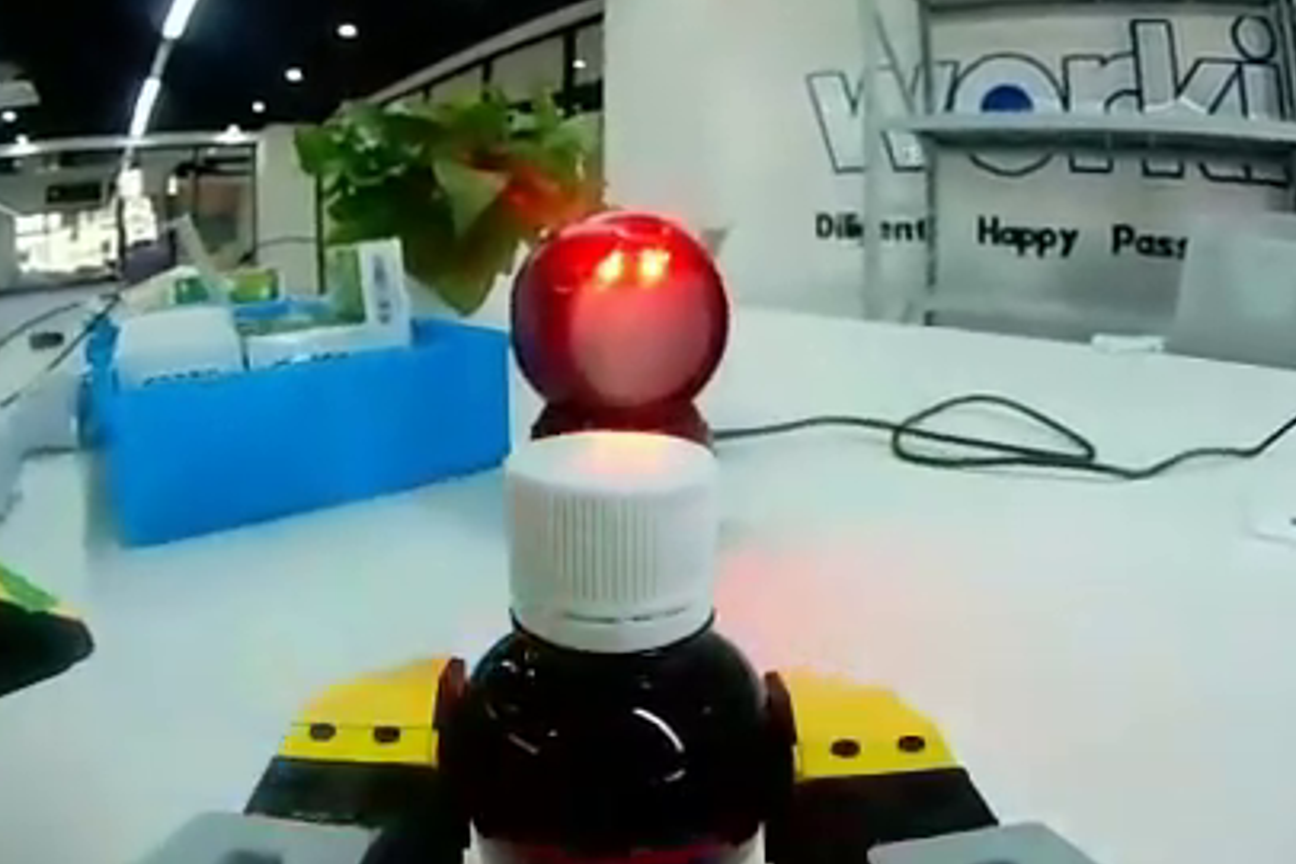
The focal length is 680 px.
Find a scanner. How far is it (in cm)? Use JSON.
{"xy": [619, 324], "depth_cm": 26.3}
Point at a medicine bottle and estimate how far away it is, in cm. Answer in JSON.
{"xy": [612, 763], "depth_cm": 7.4}
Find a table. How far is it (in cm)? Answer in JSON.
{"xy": [1128, 648], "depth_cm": 16.6}
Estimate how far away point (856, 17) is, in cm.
251.9
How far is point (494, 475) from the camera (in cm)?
36.3
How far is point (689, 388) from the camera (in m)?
0.281
